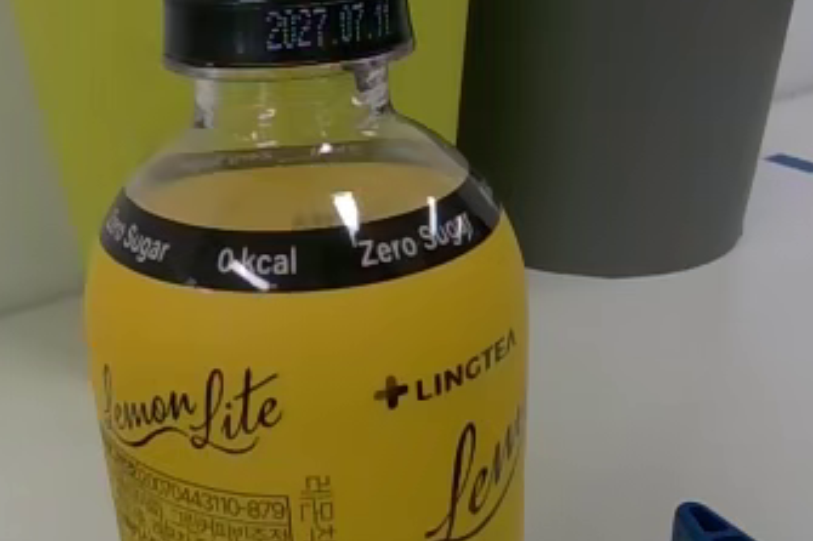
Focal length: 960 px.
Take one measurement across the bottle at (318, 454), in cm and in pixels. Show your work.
Actual span ≈ 5.8 cm
Opposite edges: (105, 454), (522, 454)
Apparent span = 522 - 105 = 417 px
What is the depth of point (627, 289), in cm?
47.8
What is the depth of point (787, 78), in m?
0.768
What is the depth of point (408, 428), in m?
0.114
